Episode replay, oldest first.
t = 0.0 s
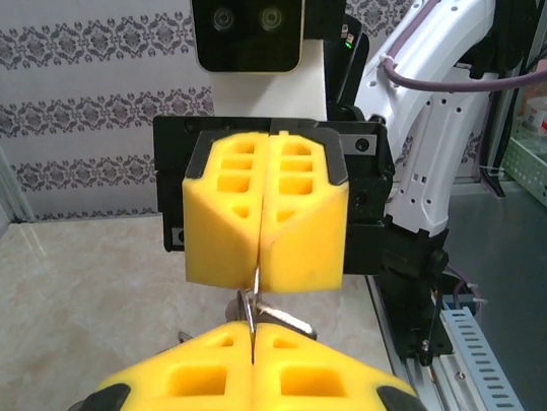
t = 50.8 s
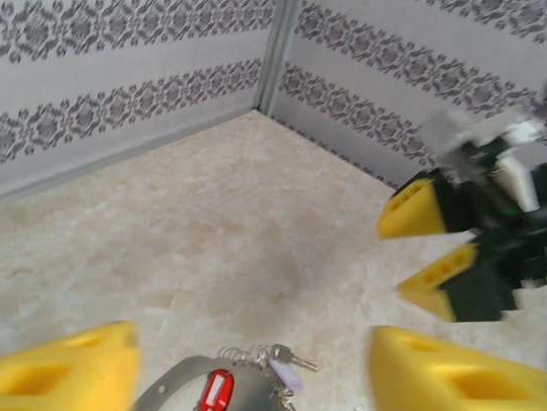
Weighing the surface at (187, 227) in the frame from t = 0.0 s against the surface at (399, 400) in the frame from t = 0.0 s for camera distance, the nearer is the surface at (399, 400) in the frame from t = 0.0 s.
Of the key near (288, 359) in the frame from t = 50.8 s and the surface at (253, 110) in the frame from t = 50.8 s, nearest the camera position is the key near (288, 359) in the frame from t = 50.8 s.
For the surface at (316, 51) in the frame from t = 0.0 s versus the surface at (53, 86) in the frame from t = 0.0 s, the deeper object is the surface at (53, 86) in the frame from t = 0.0 s.
